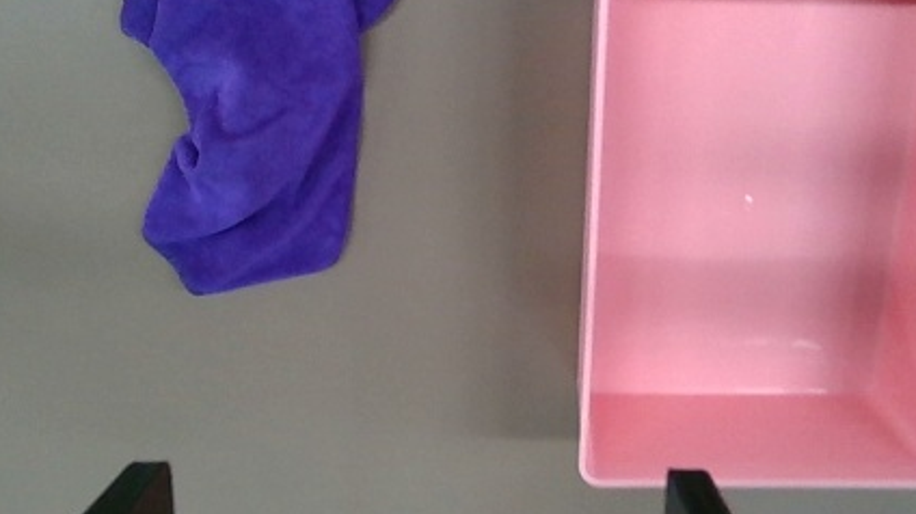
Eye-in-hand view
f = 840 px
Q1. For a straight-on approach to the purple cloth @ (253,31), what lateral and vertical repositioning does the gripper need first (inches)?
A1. 5.2 inches left; 4.4 inches up.

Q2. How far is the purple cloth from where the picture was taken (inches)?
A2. 21.0 inches.

